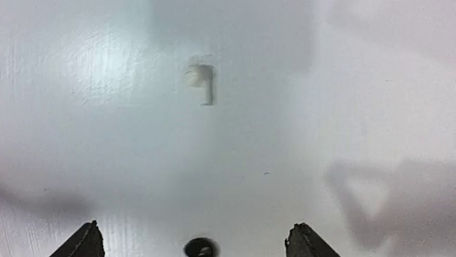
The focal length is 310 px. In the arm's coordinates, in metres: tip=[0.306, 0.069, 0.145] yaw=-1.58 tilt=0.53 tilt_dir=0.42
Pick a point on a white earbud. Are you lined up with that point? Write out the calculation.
White earbud: pixel (202, 79)
Where the gripper would land: (239, 161)
Gap right in the picture ≈ -0.028 m
Gap up in the picture ≈ 0.061 m
Picture right, in the arm's axes = (cos(yaw), sin(yaw)) = (cos(-1.58), sin(-1.58)) = (-0.009, -1.000)
Picture up, in the arm's axes = (-sin(yaw), cos(yaw)) = (1.000, -0.009)
Move = gap right * picture right + gap up * picture up = -0.028 * (-0.009, -1.000) + 0.061 * (1.000, -0.009) = (0.061, 0.027) m
Target = tip + move = (0.306, 0.069) + (0.061, 0.027) = (0.367, 0.096) m
Distance to move = sqrt(0.061^2 + 0.027^2) = 0.067 m
Lined up (within 0.02 m)? 0.067 >= 0.02, so no
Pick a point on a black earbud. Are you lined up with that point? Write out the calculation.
Black earbud: pixel (201, 253)
Where the gripper would land: (239, 161)
Gap right in the picture ≈ -0.028 m
Gap up in the picture ≈ -0.083 m
Picture right, in the arm's axes = (cos(yaw), sin(yaw)) = (cos(-1.58), sin(-1.58)) = (-0.009, -1.000)
Picture up, in the arm's axes = (-sin(yaw), cos(yaw)) = (1.000, -0.009)
Move = gap right * picture right + gap up * picture up = -0.028 * (-0.009, -1.000) + (-0.083) * (1.000, -0.009) = (-0.083, 0.029) m
Target = tip + move = (0.306, 0.069) + (-0.083, 0.029) = (0.223, 0.098) m
Distance to move = sqrt((-0.083)^2 + 0.029^2) = 0.088 m
Lined up (within 0.02 m)? 0.088 >= 0.02, so no
